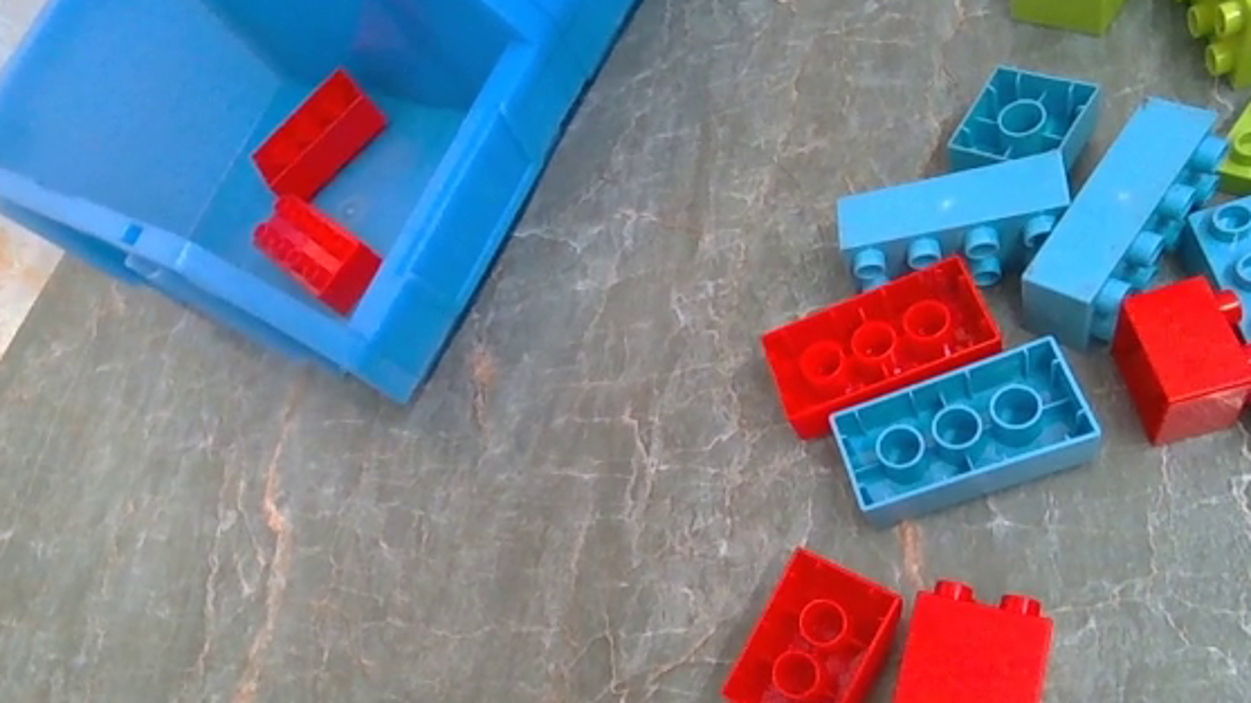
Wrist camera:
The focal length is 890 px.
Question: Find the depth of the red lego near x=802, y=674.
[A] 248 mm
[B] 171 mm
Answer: A

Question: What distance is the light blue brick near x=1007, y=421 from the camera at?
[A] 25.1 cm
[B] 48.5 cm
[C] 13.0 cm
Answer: A

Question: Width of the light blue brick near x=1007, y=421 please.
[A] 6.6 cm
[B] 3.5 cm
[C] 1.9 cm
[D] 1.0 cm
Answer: B

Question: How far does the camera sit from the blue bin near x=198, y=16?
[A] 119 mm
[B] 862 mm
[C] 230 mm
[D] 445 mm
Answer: D

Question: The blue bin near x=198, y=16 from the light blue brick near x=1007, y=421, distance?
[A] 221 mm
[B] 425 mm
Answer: B

